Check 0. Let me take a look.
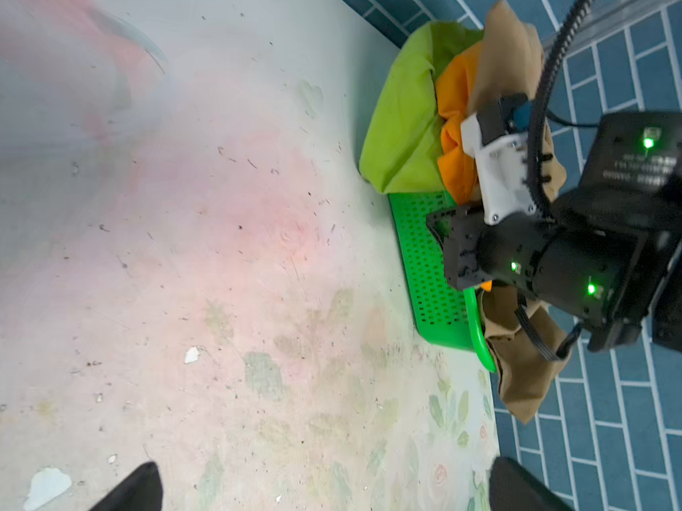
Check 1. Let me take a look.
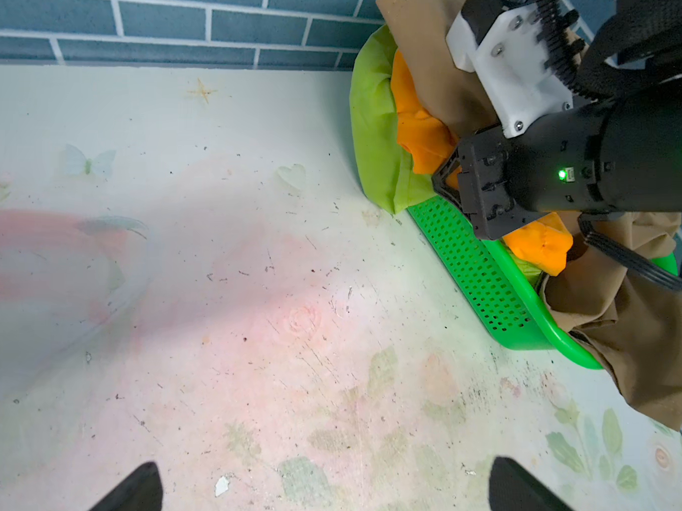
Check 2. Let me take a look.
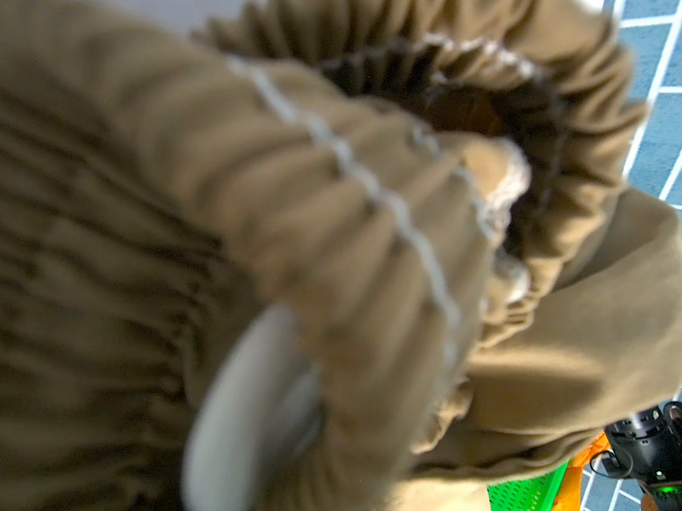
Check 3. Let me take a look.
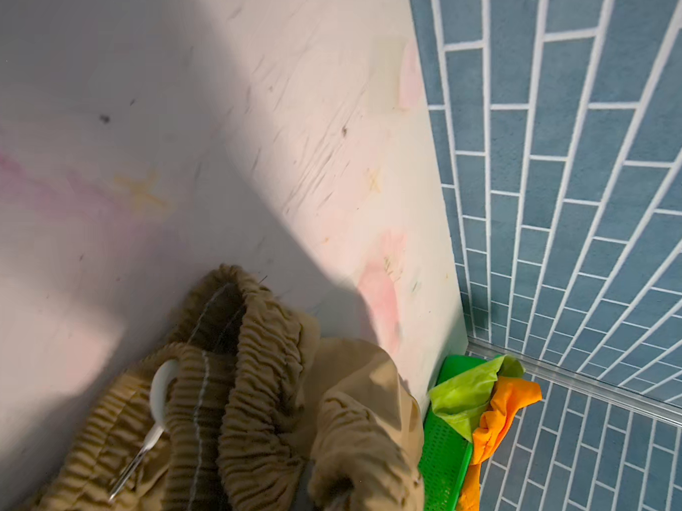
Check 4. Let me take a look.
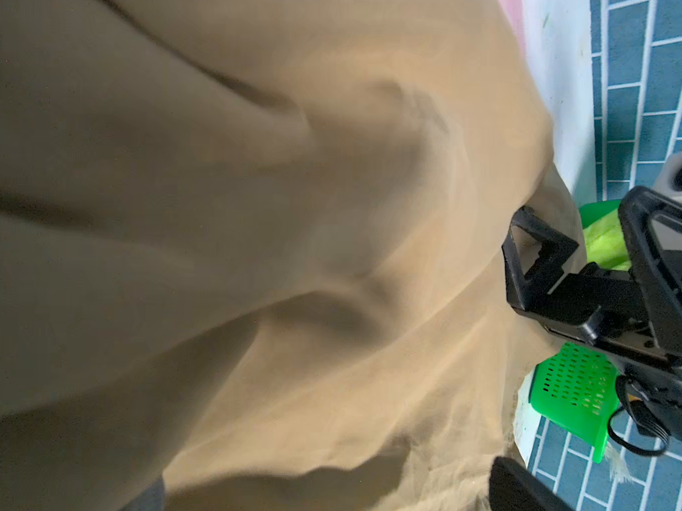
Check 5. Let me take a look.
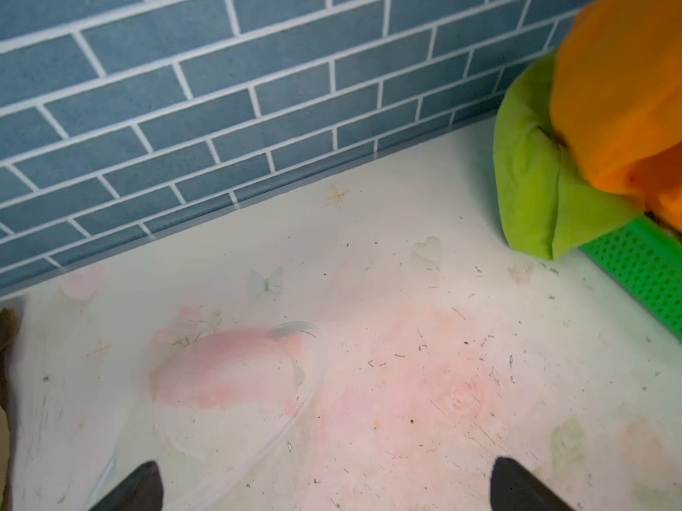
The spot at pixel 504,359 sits 34 centimeters from the camera.
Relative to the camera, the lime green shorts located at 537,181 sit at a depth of 34 centimeters.
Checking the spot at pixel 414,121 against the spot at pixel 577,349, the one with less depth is the spot at pixel 577,349.
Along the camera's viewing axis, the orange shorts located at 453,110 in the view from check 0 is 35 centimeters out.
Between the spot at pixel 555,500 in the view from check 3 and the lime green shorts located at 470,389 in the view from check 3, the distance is 45 centimeters.
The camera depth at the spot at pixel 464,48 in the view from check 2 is 6 centimeters.
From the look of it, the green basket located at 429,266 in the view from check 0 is 43 centimeters from the camera.
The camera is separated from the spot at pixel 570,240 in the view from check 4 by 26 centimeters.
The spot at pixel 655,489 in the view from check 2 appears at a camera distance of 32 centimeters.
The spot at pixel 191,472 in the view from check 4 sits 10 centimeters from the camera.
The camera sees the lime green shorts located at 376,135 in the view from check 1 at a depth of 36 centimeters.
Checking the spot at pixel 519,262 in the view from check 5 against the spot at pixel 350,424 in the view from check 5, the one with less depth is the spot at pixel 350,424 in the view from check 5.
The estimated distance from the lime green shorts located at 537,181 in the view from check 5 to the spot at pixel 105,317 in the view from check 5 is 48 centimeters.
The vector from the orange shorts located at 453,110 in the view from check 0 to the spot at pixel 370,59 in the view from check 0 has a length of 19 centimeters.
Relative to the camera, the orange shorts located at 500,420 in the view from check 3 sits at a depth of 58 centimeters.
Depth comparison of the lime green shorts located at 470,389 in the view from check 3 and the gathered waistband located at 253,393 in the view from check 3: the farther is the lime green shorts.
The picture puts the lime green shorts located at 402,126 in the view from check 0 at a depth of 39 centimeters.
